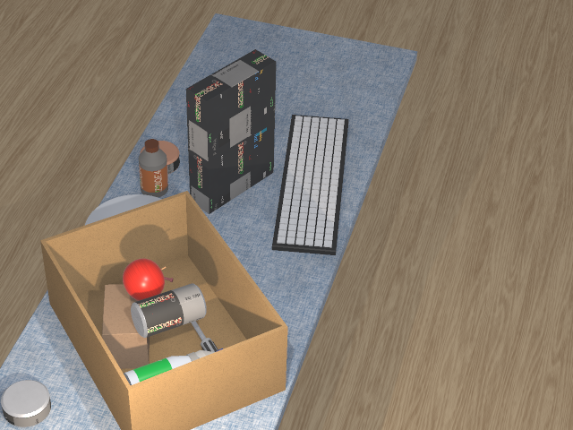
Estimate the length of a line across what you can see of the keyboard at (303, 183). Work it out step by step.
Physical size ≈ 12.8 cm
Opposite edges: (282, 181), (341, 187)
Size in pixels = √((341 - 282)² + (187 - 181)²) = 59 px
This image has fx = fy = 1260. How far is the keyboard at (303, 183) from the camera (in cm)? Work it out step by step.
Distance = focal length · physical size / size in pixels = 1260 · 12.8 / 59 = 273.4 cm
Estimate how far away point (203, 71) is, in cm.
301.0
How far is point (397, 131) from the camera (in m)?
3.908
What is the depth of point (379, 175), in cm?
375.3
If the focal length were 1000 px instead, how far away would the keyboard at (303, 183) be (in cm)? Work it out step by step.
Distance = focal length · physical size / size in pixels = 1000 · 12.8 / 59 = 216.9 cm
